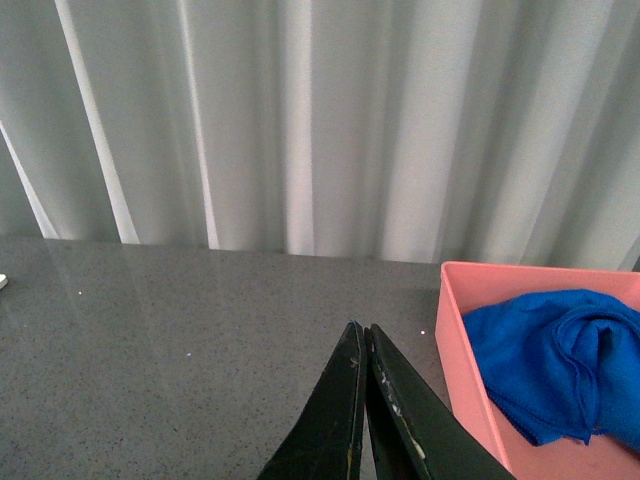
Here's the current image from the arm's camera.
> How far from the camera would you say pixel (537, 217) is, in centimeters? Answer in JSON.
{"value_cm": 61.1}
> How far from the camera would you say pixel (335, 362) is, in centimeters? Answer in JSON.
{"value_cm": 8.1}
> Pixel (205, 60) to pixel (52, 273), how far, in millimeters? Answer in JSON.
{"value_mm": 419}
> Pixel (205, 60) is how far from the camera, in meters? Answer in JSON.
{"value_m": 0.531}
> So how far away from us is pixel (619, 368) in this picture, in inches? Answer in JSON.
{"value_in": 15.2}
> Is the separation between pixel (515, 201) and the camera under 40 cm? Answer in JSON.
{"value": false}
